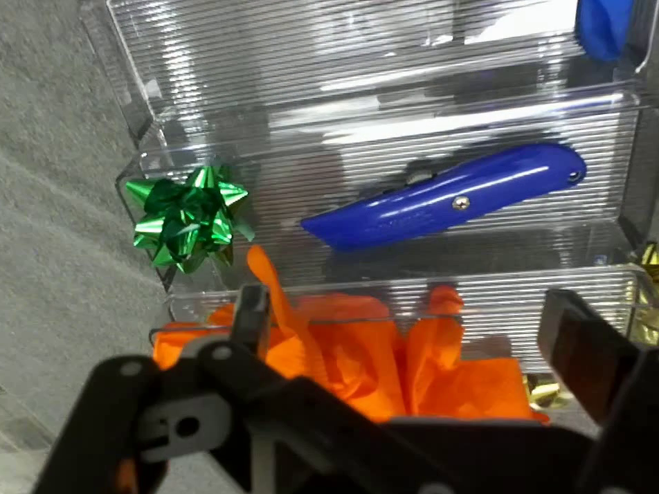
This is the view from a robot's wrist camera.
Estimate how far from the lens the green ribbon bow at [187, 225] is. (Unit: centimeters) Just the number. 26.8
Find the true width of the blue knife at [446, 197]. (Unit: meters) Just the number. 0.027
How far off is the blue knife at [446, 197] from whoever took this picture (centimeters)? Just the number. 24.8
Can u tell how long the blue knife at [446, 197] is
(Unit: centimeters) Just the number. 13.0
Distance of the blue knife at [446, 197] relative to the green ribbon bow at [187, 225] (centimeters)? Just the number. 13.4
